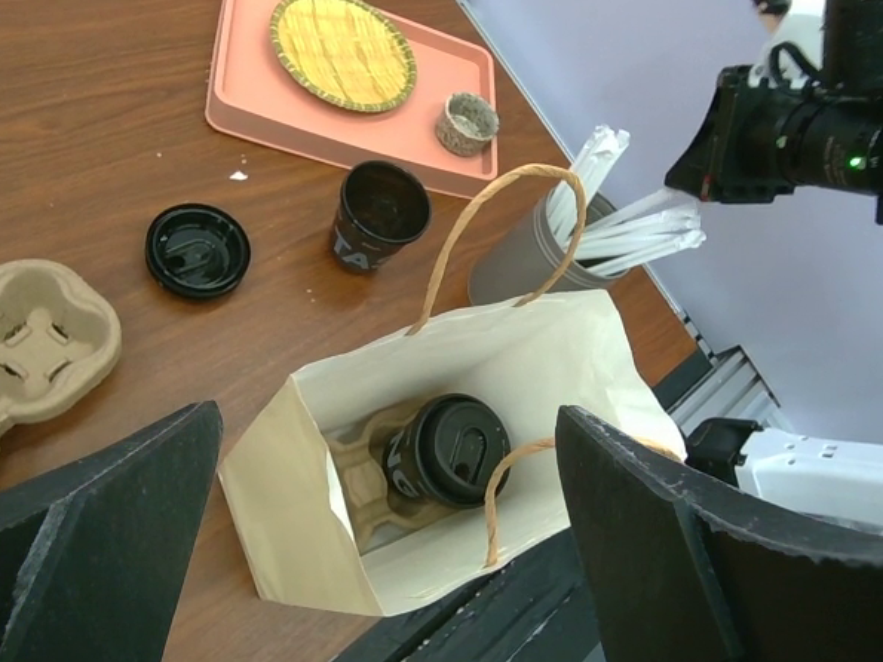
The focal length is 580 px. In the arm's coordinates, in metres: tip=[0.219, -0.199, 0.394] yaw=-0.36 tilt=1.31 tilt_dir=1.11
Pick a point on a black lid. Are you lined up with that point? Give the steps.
Black lid: pixel (195, 248)
Where the gripper would land if it went straight down: (223, 538)
Offset right in the picture ≈ -0.063 m
Offset up in the picture ≈ 0.246 m
Picture right, in the arm's axes = (cos(yaw), sin(yaw)) = (cos(-0.36), sin(-0.36)) = (0.936, -0.352)
Picture up, in the arm's axes = (-sin(yaw), cos(yaw)) = (0.352, 0.936)
Move = offset right × picture right + offset up × picture up = -0.063 × (0.936, -0.352) + 0.246 × (0.352, 0.936) = (0.028, 0.252) m
New position = tip + move = (0.219, -0.199) + (0.028, 0.252) = (0.247, 0.053) m
Distance to move = √(0.028² + 0.252²) = 0.254 m
Lined up (within 0.02 m)? 0.254 ≥ 0.02, so no
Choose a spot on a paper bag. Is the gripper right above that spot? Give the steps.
Paper bag: pixel (548, 352)
Where the gripper would land if it went straight down: (223, 538)
Offset right in the picture ≈ 0.183 m
Offset up in the picture ≈ 0.114 m
Picture right, in the arm's axes = (cos(yaw), sin(yaw)) = (cos(-0.36), sin(-0.36)) = (0.936, -0.352)
Picture up, in the arm's axes = (-sin(yaw), cos(yaw)) = (0.352, 0.936)
Move = offset right × picture right + offset up × picture up = 0.183 × (0.936, -0.352) + 0.114 × (0.352, 0.936) = (0.211, 0.042) m
New position = tip + move = (0.219, -0.199) + (0.211, 0.042) = (0.430, -0.157) m
Distance to move = √(0.211² + 0.042²) = 0.215 m
Lined up (within 0.02 m)? 0.215 ≥ 0.02, so no
